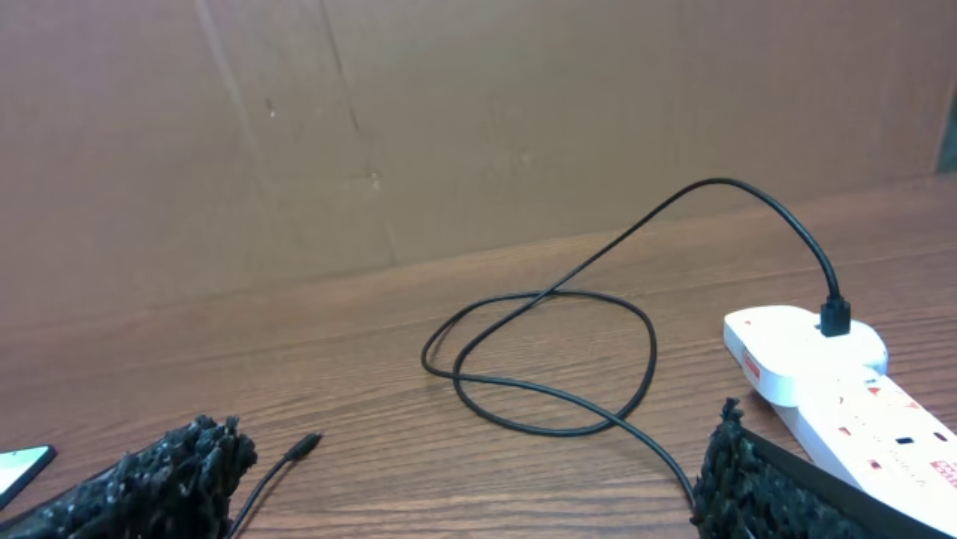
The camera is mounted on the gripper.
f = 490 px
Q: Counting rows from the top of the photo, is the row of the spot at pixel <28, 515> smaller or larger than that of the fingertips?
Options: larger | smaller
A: larger
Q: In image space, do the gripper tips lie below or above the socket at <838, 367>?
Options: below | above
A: below
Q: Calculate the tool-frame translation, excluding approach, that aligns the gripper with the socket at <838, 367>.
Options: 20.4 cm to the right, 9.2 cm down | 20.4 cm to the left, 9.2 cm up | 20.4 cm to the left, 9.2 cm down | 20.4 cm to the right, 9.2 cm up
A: 20.4 cm to the right, 9.2 cm down
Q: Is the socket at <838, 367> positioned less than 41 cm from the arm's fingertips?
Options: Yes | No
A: Yes
